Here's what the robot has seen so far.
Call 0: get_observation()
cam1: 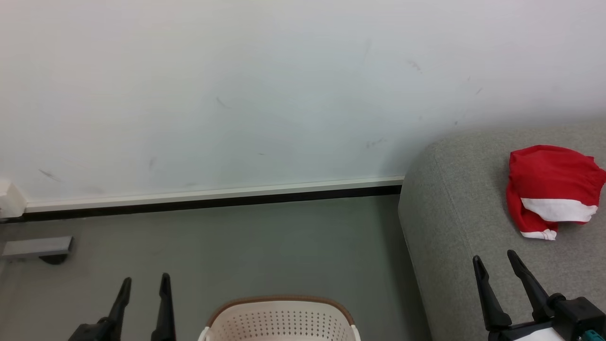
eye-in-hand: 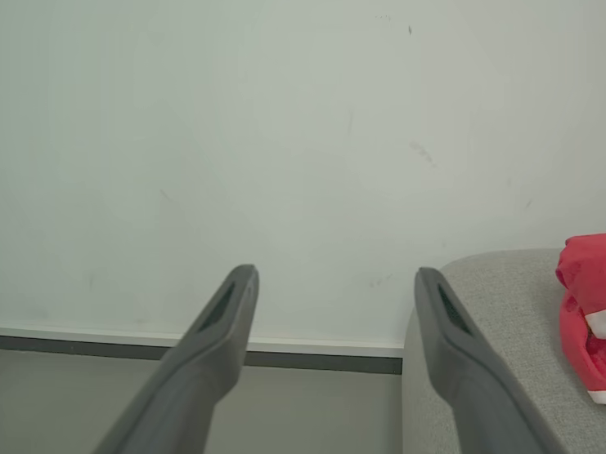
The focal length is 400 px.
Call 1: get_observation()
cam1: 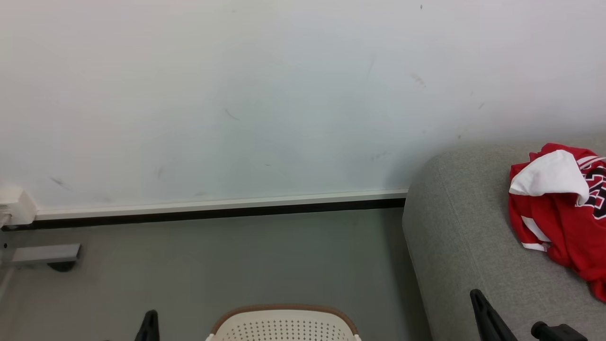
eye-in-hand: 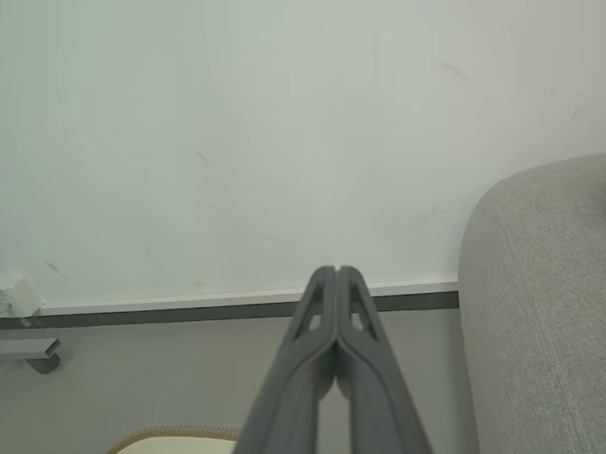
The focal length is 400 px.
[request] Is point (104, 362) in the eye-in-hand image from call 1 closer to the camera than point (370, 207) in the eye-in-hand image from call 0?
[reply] No.
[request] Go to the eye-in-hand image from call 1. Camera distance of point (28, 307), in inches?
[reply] Around 39.1 in.
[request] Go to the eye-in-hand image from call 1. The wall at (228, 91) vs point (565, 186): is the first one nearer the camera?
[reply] No.
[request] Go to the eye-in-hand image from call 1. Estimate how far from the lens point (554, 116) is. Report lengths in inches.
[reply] Around 21.5 in.
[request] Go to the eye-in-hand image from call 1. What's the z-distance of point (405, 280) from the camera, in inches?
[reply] Around 29.4 in.
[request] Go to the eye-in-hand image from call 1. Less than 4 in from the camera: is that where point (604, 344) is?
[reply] No.
